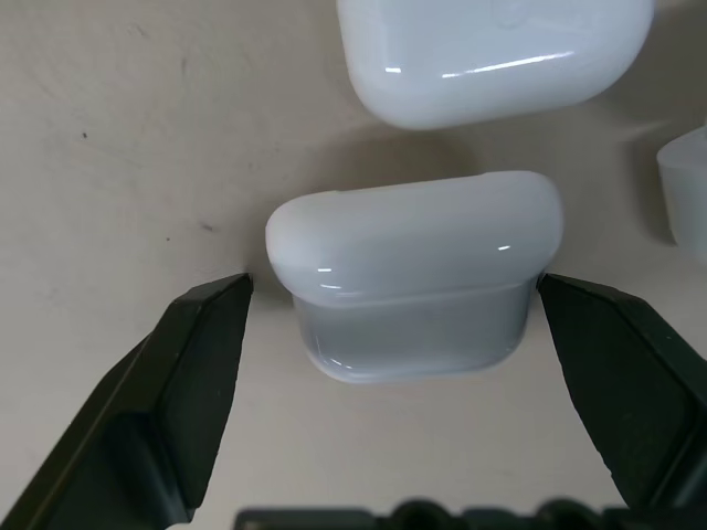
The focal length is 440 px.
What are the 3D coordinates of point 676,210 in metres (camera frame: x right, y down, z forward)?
(0.061, -0.011, 0.082)

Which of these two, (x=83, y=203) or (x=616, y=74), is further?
(x=83, y=203)

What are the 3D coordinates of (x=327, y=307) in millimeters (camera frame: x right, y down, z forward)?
(-5, 7, 78)

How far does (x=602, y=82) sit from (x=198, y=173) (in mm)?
74

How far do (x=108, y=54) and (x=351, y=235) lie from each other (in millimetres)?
56

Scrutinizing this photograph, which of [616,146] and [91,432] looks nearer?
[91,432]

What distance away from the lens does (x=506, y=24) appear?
6.1cm

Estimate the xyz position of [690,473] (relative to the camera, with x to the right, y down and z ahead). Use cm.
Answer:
(4.8, 2.9, 6.1)

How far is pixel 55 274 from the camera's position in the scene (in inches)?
3.92

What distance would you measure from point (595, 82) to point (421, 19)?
0.095ft

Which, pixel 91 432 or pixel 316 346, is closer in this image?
pixel 91 432

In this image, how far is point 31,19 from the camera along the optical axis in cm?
7.6

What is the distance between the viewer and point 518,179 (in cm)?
6.9

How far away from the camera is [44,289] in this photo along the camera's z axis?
3.99 inches

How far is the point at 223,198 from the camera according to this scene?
0.091 metres

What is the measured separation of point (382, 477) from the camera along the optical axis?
0.125 metres

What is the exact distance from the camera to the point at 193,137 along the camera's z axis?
0.281 ft

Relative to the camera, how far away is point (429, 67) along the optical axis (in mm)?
64

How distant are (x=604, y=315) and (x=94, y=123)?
0.333 ft

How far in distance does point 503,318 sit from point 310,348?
4.0 cm

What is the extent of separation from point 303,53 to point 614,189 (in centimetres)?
6.7
